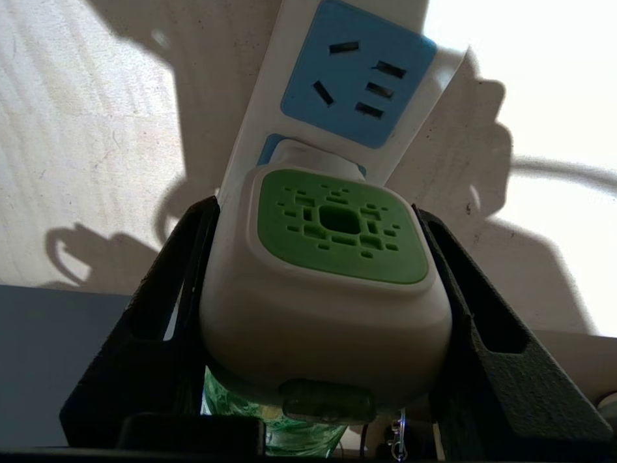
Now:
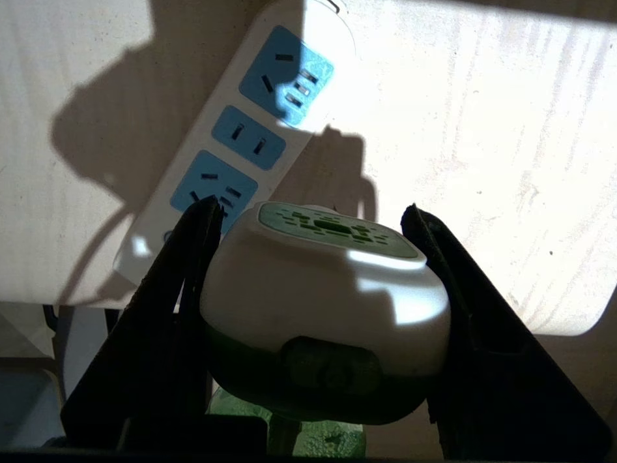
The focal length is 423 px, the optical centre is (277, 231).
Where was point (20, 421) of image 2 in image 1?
hidden
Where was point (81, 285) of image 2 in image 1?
hidden
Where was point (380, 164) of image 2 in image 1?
[554, 155]
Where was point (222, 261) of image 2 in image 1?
on the gripper
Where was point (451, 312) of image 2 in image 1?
on the gripper
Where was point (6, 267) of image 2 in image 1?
[74, 269]
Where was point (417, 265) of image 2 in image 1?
on the gripper
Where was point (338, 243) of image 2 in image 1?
on the gripper
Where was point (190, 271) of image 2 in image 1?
on the gripper
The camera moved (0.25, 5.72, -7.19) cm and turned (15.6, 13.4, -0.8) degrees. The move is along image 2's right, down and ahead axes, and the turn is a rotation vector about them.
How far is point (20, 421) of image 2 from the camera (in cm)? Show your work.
Same point in image 1: hidden, so can't triangulate
Depth by eye ≈ 105.8 cm
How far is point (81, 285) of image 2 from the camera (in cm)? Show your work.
Same point in image 1: hidden, so can't triangulate
Depth by eye ≈ 27.5 cm
